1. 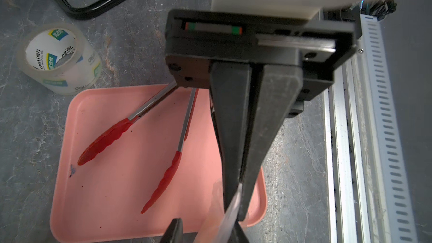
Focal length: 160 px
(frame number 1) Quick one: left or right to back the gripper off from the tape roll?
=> right
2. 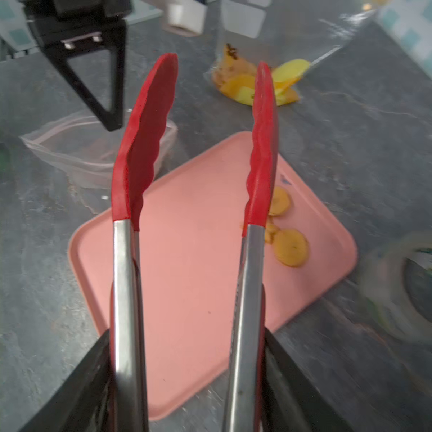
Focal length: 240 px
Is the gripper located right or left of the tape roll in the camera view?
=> left
